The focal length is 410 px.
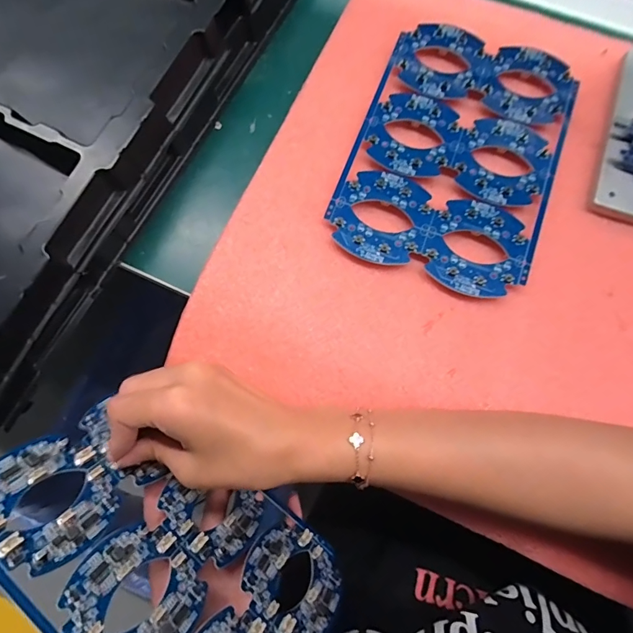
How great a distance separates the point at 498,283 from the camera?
26.5cm

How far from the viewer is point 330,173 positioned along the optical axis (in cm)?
29.5

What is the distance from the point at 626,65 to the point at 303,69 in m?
0.263

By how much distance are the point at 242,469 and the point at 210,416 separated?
33 millimetres

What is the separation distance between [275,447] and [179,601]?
100mm

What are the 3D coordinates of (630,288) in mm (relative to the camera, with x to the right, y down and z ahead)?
(206, -18, 266)

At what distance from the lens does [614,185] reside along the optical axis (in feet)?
0.913

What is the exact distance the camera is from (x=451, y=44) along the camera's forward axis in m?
0.319

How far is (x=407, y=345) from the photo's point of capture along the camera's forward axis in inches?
10.36

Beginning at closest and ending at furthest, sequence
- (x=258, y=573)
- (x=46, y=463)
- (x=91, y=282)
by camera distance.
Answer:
(x=46, y=463) → (x=258, y=573) → (x=91, y=282)

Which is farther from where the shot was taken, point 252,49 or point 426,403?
point 252,49

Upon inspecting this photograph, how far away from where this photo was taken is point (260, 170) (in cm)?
29.6

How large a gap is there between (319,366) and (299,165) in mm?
148

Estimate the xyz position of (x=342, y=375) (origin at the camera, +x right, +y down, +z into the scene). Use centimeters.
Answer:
(1.7, 3.8, 26.4)

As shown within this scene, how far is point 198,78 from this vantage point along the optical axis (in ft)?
0.969

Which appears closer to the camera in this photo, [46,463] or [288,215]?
[46,463]

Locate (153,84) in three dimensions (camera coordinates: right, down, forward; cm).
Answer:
(-10.9, -15.5, 27.2)

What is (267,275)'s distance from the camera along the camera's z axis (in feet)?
0.907

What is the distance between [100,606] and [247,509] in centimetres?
10.1

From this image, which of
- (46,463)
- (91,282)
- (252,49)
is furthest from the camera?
(252,49)

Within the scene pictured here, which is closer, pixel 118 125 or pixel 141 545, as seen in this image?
pixel 141 545

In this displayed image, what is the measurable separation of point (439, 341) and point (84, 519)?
232 mm

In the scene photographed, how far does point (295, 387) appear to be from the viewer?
0.268 meters
